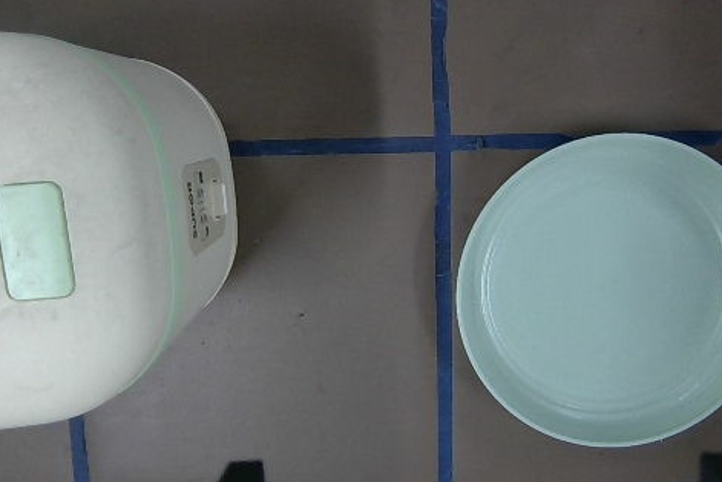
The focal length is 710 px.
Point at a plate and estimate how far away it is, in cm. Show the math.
Pixel: (616, 283)
Opposite edges: (616, 134), (616, 445)
Size in the image = 445 - 134 = 311 px
True size ≈ 20.4 cm
Distance from the camera = focal length · true size / size in the image = 710 · 20.4 / 311 = 46.6 cm
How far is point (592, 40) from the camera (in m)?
0.44
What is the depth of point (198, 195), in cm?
34.6
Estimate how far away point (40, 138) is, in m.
0.27
